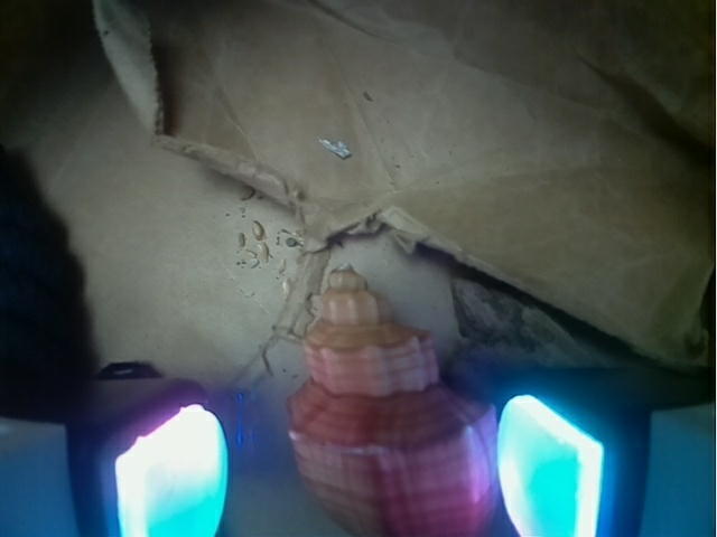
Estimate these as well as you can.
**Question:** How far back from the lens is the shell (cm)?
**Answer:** 5.9 cm.

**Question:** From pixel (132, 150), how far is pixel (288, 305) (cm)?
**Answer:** roughly 5.0 cm

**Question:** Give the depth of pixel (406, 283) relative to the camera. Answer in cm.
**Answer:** 7.7 cm, roughly.

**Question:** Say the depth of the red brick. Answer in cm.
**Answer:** There isn't a red brick in this view.

